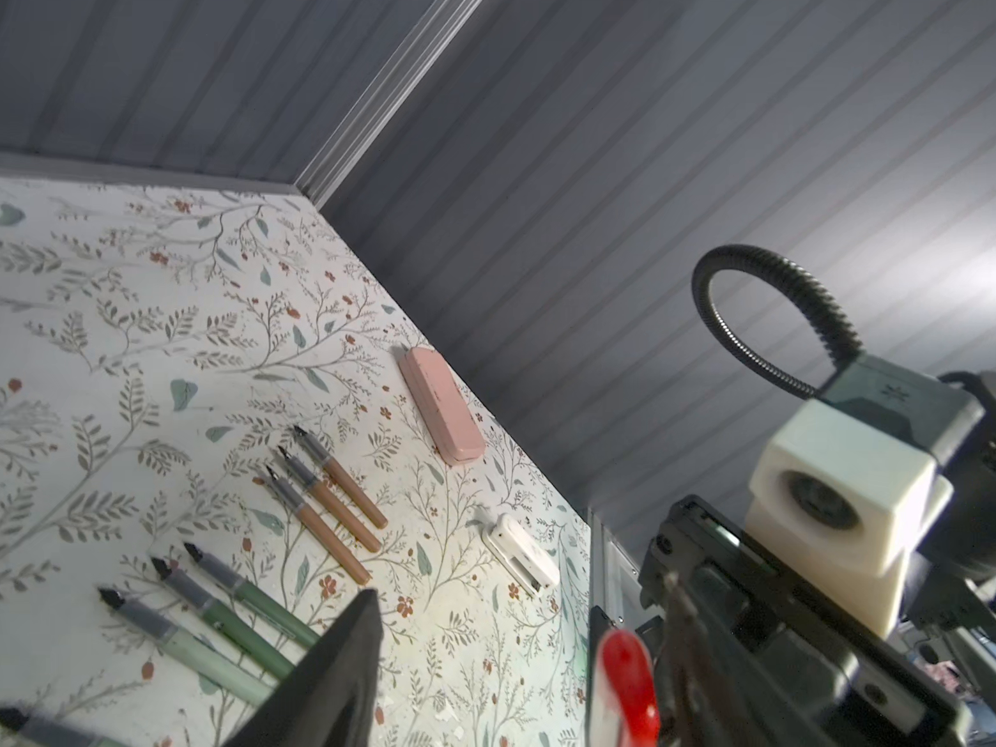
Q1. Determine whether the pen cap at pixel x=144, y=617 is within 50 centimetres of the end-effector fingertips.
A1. Yep

